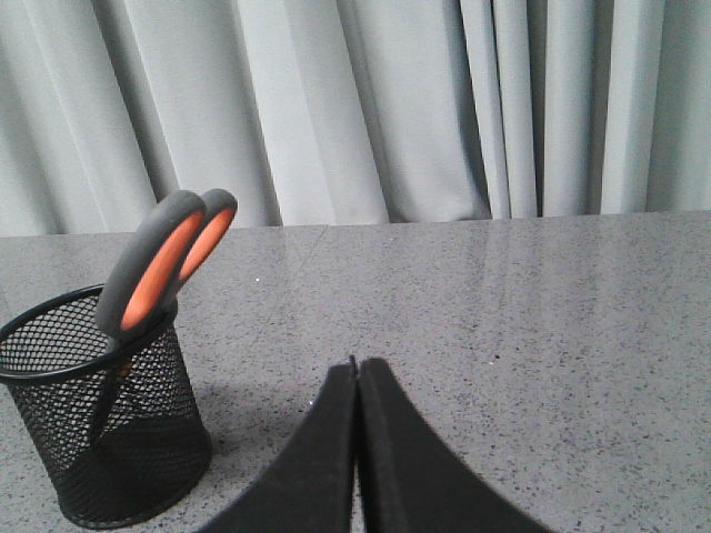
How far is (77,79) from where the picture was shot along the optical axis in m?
0.613

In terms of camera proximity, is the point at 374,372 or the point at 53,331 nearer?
the point at 374,372

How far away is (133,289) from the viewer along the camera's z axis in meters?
0.212

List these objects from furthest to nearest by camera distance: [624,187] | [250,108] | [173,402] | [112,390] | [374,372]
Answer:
[250,108] → [624,187] → [173,402] → [112,390] → [374,372]

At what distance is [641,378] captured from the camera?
1.080 feet

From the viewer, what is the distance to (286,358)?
0.390 m

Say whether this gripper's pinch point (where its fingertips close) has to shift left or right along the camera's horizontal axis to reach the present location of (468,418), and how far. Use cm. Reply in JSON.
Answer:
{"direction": "right", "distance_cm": 6.2}

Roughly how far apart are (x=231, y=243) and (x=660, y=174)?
468 mm

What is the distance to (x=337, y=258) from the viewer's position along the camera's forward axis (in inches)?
21.19

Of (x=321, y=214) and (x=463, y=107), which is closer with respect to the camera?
(x=463, y=107)

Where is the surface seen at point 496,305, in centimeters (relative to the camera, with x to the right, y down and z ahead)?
(10.6, 4.0, 42.4)

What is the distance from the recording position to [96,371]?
234 mm

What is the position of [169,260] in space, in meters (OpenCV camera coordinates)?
(-0.076, 0.002, 0.219)

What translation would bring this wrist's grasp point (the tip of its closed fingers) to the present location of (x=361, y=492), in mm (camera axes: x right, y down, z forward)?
(0, 10, -20)

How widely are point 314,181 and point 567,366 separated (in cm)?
36.6

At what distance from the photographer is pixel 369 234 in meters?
0.582

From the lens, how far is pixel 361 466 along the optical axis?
0.295 feet

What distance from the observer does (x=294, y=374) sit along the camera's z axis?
14.58 inches

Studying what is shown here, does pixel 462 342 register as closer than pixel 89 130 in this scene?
Yes

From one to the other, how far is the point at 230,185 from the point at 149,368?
1.389 feet

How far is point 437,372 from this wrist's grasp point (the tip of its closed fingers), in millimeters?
247

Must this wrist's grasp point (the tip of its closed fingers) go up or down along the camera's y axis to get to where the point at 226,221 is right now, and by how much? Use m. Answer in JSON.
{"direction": "up", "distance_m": 0.047}

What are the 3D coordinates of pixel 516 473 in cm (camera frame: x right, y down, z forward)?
(7.8, 10.9, 27.4)

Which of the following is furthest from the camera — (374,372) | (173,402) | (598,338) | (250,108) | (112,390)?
(250,108)

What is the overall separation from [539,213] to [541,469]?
1.269ft

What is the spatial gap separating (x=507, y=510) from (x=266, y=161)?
0.623m

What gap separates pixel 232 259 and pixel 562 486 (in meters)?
0.391
